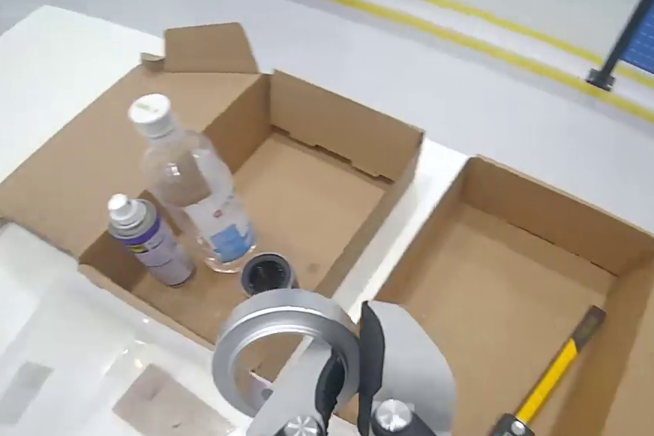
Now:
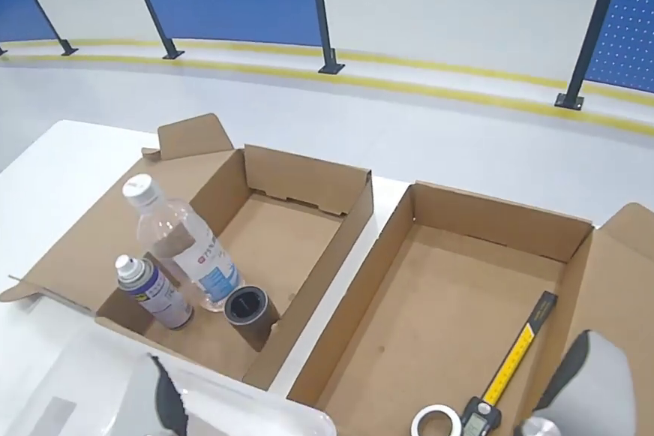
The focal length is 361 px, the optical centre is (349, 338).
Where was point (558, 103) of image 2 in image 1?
[589, 80]
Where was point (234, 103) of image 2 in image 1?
[240, 12]
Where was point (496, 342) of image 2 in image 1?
[535, 354]
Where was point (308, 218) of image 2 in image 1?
[338, 174]
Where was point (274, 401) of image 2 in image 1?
hidden
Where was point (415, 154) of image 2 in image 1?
[434, 107]
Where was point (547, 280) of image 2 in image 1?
[596, 292]
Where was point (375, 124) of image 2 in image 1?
[395, 65]
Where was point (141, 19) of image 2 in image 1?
out of view
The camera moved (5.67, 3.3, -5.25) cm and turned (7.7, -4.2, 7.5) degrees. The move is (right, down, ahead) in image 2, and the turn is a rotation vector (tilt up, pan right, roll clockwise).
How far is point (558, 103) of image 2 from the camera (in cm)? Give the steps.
Match in image 1: (589, 80)
Lens distortion: too large to triangulate
Estimated depth ≈ 187.7 cm
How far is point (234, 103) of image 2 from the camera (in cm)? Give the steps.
Match in image 1: (240, 12)
Lens distortion: too large to triangulate
Estimated depth ≈ 227.7 cm
